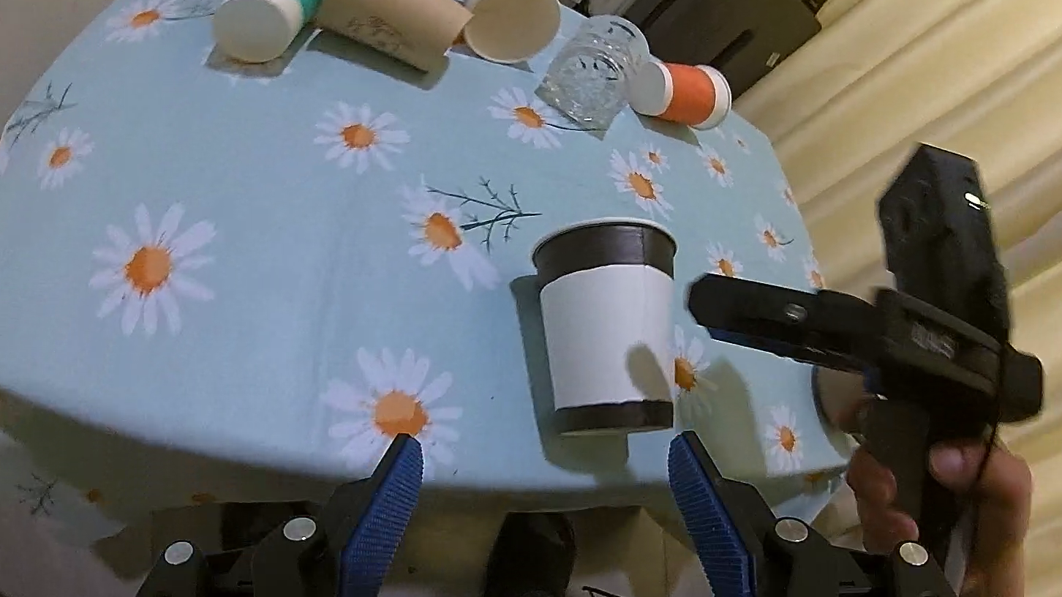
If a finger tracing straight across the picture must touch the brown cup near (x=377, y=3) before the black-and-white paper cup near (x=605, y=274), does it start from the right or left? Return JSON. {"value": "left"}
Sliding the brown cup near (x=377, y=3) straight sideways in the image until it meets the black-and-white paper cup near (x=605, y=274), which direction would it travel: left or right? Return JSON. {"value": "right"}
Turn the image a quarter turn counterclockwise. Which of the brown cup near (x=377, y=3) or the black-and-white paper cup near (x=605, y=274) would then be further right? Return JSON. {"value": "the black-and-white paper cup"}
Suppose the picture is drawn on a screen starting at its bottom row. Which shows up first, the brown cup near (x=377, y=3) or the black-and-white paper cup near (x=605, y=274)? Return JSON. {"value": "the black-and-white paper cup"}
